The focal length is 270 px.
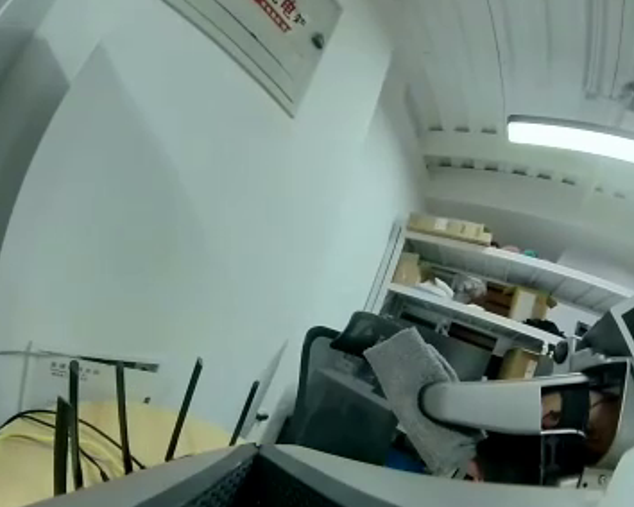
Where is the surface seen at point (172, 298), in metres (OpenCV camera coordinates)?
(-0.351, 0.102, 0.593)

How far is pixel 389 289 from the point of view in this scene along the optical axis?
6.928ft

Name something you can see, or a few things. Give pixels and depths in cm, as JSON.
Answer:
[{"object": "antennas", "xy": [63, 445], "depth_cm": 13.0}]

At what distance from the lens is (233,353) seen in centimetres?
78.8

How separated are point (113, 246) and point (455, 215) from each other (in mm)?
3201

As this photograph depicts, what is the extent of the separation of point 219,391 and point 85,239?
61.8cm

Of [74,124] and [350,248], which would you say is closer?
[74,124]

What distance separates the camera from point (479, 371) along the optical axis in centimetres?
139.6

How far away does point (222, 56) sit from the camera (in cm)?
59.8

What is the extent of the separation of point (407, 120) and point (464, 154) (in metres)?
0.66

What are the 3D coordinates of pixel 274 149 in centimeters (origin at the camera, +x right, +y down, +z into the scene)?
(-11.7, -31.1, 79.3)

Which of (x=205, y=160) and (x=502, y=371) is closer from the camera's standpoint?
(x=205, y=160)

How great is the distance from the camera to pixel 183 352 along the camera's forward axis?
63.4 cm

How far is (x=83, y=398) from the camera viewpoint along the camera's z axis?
391mm

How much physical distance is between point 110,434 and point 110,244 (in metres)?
0.38

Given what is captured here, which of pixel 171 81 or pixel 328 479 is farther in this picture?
pixel 171 81

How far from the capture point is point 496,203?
257.7 centimetres

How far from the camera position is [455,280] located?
246.0 centimetres
